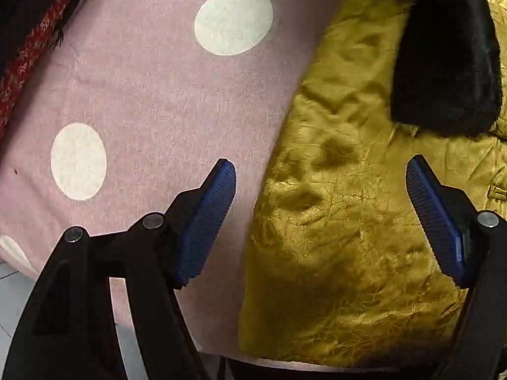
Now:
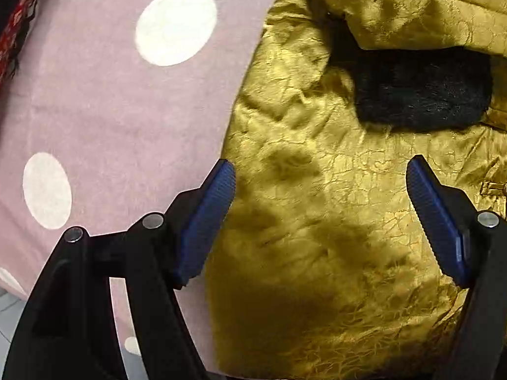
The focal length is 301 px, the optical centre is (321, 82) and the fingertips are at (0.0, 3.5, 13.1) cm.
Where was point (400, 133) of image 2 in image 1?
[424, 134]
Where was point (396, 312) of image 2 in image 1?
[410, 297]
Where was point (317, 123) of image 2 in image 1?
[363, 119]
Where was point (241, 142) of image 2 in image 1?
[299, 129]
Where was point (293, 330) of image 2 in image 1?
[319, 308]
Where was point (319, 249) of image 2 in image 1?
[352, 231]
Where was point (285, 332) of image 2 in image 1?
[311, 310]
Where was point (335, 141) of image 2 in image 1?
[372, 135]
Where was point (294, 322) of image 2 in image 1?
[321, 300]
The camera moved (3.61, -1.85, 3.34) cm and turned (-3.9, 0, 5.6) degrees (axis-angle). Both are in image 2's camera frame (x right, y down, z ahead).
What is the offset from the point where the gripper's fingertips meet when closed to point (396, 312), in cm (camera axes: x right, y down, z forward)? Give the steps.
Match in image 1: (410, 297)
Lens distortion: too large to triangulate
Depth by eye ≈ 18.7 cm
Right of the camera ≈ 6.2 cm
Down from the camera ≈ 18.8 cm
Offset = (right, down, depth) - fingertips = (6.2, 18.8, 18.7) - (0.0, 3.5, 13.1) = (6.2, 15.3, 5.6) cm
Would closing now pinch that exact spot? no
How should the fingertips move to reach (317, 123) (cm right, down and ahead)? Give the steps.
Match in image 1: (363, 119)
Lens distortion: small
Without the rotation = (363, 119) rotated by (3.9, 0, -5.6) degrees = (365, 94)
Disparity in x = 365 - 317 = 48 px
Pixels from centre = 365 - 321 = 44 px
Depth = (focal length * move right - pixels from centre * move ahead) / disparity = (301 * 3.61 - 44 * 3.34) / 48 = (1086.61 - 146.96) / 48 = 939.65 / 48 = 19.6 cm
Right of the camera = (x - centre x) * depth / focal length = (317 - 321) * 19.6 / 301 = -0.3 cm
Down from the camera = (y - centre y) * depth / focal length = (123 - 82) * 19.6 / 301 = 2.7 cm
Offset = (right, down, depth) - fingertips = (-0.3, 2.7, 19.6) - (0.0, 3.5, 13.1) = (-0.3, -0.8, 6.5) cm
Would closing now pinch that exact spot? no
